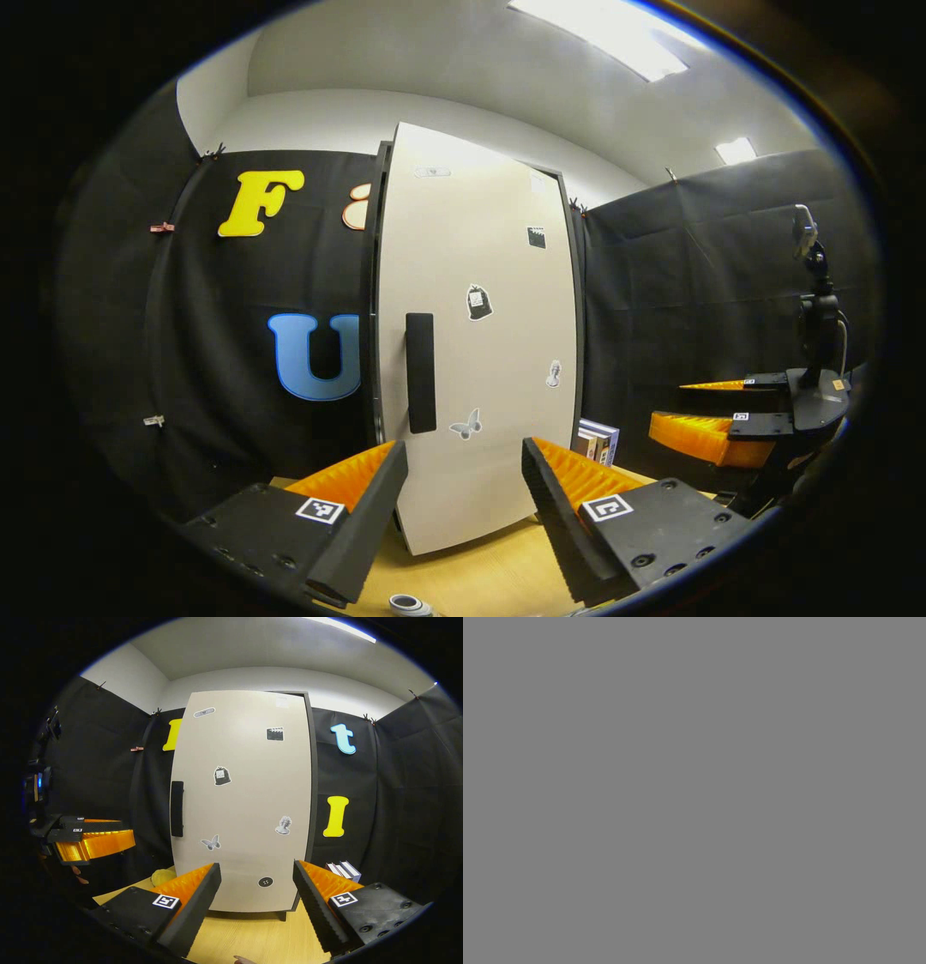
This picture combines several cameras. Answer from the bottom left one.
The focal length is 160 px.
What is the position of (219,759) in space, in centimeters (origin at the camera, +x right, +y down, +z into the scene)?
(-3.0, -8.4, 36.8)

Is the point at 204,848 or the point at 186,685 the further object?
the point at 186,685

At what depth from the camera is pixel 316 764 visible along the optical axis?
323 mm

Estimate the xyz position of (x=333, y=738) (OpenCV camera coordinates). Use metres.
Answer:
(0.658, -0.404, 0.809)

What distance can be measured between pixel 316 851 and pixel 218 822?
0.79 m

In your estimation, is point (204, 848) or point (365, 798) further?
point (365, 798)

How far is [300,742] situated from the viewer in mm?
337

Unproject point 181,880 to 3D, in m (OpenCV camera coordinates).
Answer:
(-0.044, 0.082, 0.102)

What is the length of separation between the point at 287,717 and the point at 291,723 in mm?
26

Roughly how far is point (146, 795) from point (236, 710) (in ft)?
3.09

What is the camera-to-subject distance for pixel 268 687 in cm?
98.6

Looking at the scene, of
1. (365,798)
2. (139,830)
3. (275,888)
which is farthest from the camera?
(139,830)

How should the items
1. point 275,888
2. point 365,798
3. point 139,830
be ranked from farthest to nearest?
point 139,830 → point 365,798 → point 275,888

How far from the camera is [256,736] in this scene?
36.2 cm

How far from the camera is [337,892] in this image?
62 millimetres

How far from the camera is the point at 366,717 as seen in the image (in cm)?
72.6

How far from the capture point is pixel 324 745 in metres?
0.83

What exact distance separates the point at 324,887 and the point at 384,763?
3.656 ft

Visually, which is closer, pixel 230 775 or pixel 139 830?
pixel 230 775

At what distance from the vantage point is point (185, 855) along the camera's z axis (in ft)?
1.19

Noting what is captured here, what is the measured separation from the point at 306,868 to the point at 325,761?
3.034 ft

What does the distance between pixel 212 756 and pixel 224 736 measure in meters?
0.06

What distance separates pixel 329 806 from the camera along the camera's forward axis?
79.9 centimetres
